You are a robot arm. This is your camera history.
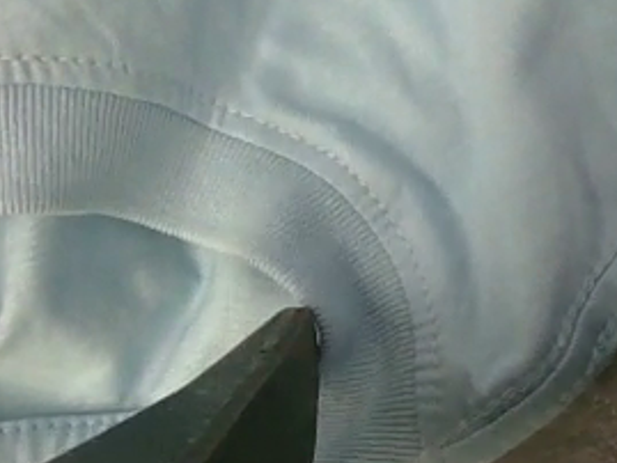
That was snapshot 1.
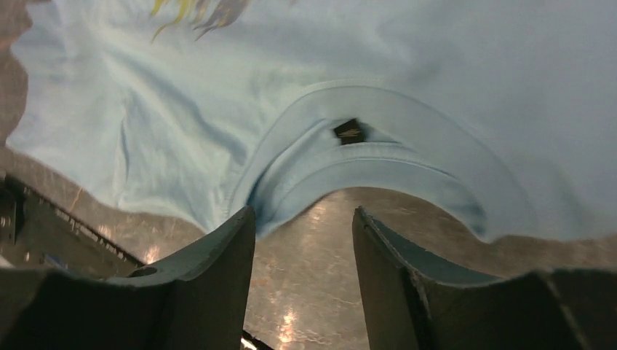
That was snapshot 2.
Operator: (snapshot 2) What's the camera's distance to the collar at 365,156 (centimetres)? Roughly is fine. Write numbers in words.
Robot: Nineteen centimetres.
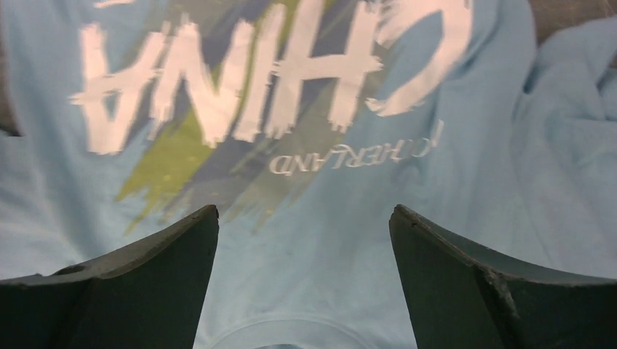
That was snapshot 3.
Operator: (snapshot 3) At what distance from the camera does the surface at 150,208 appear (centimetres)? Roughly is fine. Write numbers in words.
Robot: Twenty-seven centimetres.
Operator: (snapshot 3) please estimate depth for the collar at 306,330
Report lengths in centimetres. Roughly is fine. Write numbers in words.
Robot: Twenty-five centimetres.
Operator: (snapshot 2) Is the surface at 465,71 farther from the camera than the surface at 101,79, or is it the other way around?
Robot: The surface at 101,79.
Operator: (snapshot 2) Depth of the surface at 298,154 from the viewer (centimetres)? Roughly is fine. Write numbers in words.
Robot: Twenty centimetres.
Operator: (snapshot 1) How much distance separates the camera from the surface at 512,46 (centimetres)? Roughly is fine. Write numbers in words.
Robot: Fourteen centimetres.
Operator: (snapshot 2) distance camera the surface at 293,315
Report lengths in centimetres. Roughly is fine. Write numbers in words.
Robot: Twenty-two centimetres.
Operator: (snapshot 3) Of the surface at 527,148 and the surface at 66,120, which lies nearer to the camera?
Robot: The surface at 527,148.
